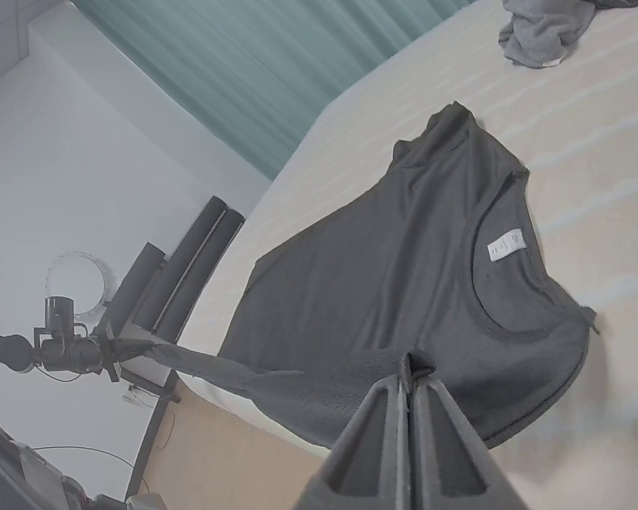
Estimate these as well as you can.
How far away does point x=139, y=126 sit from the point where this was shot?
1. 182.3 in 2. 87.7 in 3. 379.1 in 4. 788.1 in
2
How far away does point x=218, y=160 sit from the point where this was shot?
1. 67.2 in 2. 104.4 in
2
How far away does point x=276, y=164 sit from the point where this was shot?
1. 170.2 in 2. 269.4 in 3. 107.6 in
3
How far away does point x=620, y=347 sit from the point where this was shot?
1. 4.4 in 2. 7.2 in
1
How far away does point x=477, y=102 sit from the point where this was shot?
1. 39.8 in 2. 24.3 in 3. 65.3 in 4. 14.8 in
4
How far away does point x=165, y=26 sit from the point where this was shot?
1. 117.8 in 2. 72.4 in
2
